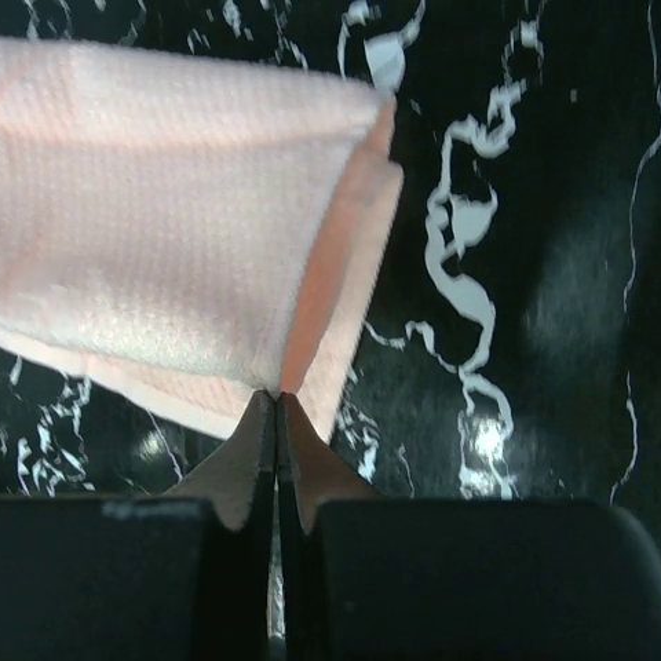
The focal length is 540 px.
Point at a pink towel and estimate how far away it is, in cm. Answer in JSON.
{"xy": [159, 226], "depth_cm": 18.9}
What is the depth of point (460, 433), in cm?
20.7
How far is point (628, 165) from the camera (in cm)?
16.8
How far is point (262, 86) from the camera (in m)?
0.182
